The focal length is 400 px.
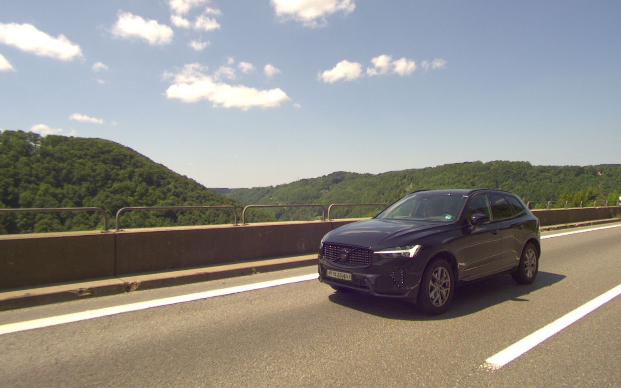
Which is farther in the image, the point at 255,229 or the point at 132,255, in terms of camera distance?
the point at 255,229

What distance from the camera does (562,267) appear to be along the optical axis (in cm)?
826

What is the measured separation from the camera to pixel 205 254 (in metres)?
7.66

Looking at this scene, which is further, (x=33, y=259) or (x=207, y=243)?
(x=207, y=243)

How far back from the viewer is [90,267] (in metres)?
6.35

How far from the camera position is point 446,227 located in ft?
18.0

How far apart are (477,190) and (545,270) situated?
3.00 m

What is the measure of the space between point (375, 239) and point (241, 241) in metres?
3.78

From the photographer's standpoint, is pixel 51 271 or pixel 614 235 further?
pixel 614 235

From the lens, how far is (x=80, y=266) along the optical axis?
628 cm

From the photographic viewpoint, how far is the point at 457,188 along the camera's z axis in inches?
259

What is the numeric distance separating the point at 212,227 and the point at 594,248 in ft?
35.0

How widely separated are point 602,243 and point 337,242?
1098 centimetres

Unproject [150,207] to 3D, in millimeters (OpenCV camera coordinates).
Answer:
(-2901, 233, 7185)

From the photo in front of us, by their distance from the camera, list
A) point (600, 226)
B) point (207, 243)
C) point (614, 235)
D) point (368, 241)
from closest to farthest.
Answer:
point (368, 241), point (207, 243), point (614, 235), point (600, 226)

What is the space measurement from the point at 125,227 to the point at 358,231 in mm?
4368

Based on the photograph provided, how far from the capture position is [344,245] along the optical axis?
5.70 meters

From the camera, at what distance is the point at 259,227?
333 inches

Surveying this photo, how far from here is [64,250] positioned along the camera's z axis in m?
6.14

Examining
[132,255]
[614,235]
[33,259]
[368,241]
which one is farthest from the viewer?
[614,235]

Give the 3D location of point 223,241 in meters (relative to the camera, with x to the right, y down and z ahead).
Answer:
(-1.72, 0.90, 7.90)

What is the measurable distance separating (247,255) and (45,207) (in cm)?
366

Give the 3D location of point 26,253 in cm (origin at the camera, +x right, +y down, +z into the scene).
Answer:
(-416, 84, 583)
